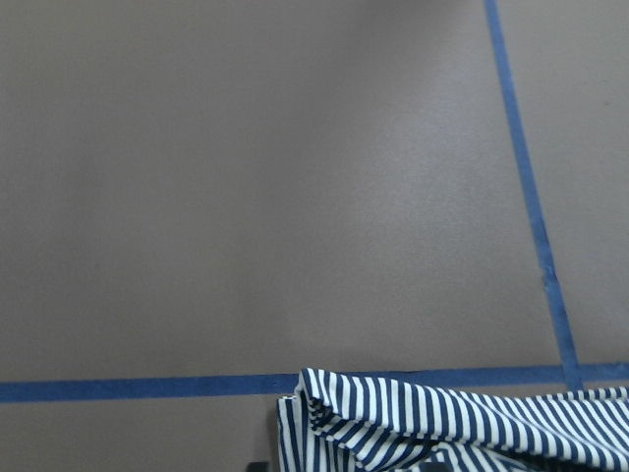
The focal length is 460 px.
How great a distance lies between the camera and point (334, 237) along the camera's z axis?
0.902ft

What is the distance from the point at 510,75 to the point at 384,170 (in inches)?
5.07

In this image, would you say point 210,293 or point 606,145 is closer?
point 210,293

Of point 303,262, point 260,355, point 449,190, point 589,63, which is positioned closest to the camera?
point 260,355

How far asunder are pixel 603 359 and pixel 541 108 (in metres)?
0.173

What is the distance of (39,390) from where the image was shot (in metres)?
0.230

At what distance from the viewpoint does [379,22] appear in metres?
0.338

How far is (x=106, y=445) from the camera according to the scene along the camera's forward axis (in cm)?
22.5

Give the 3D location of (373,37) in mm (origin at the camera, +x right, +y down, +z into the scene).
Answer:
(43, -146, 333)

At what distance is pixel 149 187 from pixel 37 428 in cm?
14.0

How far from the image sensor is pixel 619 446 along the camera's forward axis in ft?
0.783

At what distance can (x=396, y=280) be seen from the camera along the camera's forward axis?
269mm

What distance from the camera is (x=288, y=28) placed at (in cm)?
32.8

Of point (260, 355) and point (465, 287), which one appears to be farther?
point (465, 287)

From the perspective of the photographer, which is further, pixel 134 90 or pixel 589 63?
pixel 589 63

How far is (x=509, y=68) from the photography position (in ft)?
1.097

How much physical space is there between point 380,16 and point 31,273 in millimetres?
290

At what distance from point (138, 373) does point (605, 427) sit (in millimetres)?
251

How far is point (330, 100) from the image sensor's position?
12.19 inches

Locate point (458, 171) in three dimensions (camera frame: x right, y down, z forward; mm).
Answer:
(94, -44, 299)

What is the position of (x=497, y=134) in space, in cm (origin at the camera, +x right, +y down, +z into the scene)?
(12.5, -7.1, 31.3)

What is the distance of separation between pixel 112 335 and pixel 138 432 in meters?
0.051

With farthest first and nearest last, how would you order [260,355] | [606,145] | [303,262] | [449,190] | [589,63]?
[589,63] → [606,145] → [449,190] → [303,262] → [260,355]
